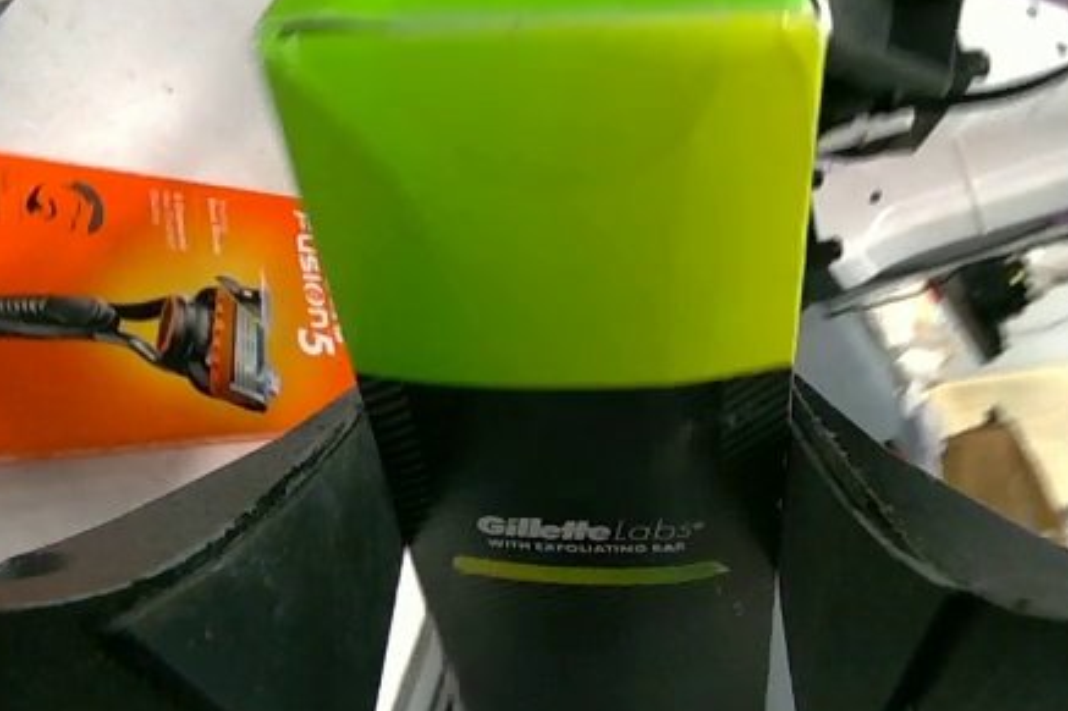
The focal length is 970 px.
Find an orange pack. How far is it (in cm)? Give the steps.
Location: (62, 311)
Opposite edges: (91, 169), (114, 449)
Size in pixels = sqrt((114 - 91)^2 + (449 - 169)^2) = 281 px
Physical size ≈ 9.7 cm
Depth = focal length * physical size / size in pixels = 970 * 9.7 / 281 = 33.5 cm
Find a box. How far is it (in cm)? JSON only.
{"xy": [551, 128], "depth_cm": 9.6}
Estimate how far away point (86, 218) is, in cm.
32.4
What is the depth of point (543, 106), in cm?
9.5
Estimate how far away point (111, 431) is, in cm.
30.8
